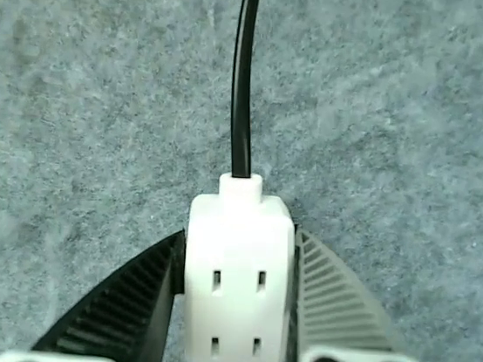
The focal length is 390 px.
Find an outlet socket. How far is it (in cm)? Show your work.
Position in the image: (239, 278)
Edge pixels: (184, 267), (292, 275)
Apparent size = √((292 - 184)² + (275 - 267)²) = 108 px
True size ≈ 3.0 cm
Depth = focal length · true size / apparent size = 390 · 3.0 / 108 = 10.8 cm
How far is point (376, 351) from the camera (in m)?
0.078
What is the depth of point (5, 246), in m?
0.154
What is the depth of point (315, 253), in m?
0.114
